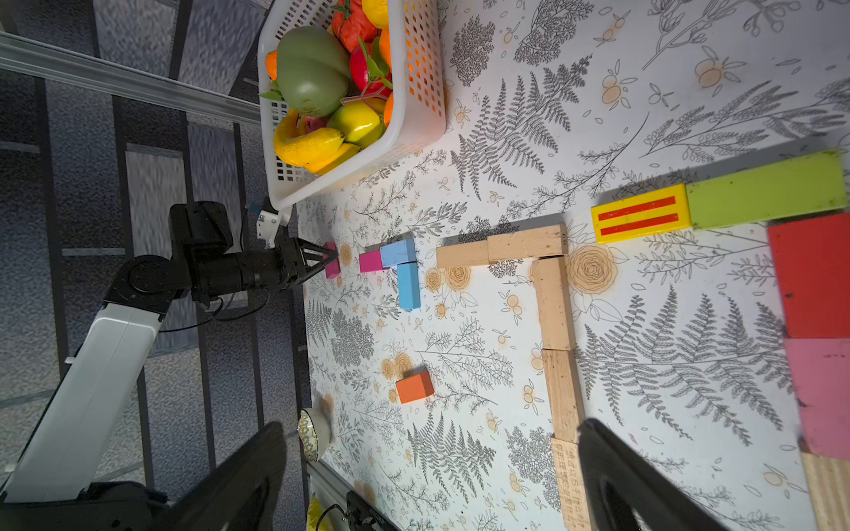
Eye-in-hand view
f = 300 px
<question>Which direction along each gripper axis, and how far, to get the fingertips on the green block at column 730, row 207?</question>
<answer>Right 18.3 cm, up 3.8 cm and forward 11.7 cm</answer>
<question>Determine whether the magenta block at column 370, row 259 is positioned to the right of the gripper in the frame. Return a boolean.</question>
<answer>False</answer>
<question>Depth estimate for the magenta block at column 370, row 259, please.</question>
<answer>45.8 cm</answer>
<question>please estimate depth for the blue wooden block at column 408, row 271</question>
<answer>40.1 cm</answer>
<question>With respect to the gripper, is the blue wooden block at column 408, row 271 located on the left or on the right?</question>
<answer>Left</answer>
